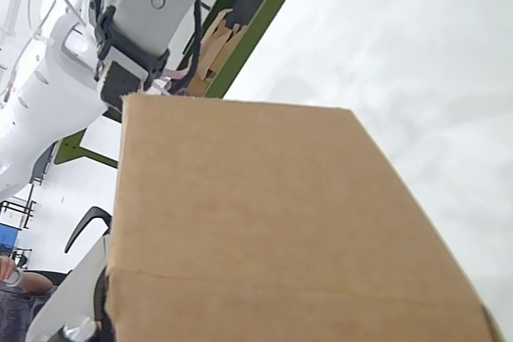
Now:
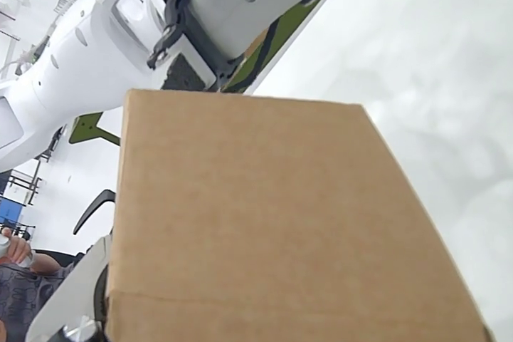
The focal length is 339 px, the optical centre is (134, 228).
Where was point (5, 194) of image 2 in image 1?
[0, 220]
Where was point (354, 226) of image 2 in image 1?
moved
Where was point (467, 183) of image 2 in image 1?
[407, 174]
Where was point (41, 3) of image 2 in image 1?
[24, 32]
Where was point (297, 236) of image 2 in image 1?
moved
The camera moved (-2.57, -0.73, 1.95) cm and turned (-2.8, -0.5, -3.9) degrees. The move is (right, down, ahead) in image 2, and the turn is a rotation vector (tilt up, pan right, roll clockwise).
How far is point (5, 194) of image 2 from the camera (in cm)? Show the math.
Same point in image 1: (0, 220)
Lens distortion: small
With the camera's turn undone = (0, 220) rotated by (2.8, 0.5, 3.9) degrees = (4, 194)
Parallax in x = 4 - 5 = -1 px, too small to triangulate
Depth by eye: about 545.3 cm
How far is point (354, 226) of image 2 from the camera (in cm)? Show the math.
Same point in image 1: it moved, so can't triangulate
Depth by eye: about 7.6 cm
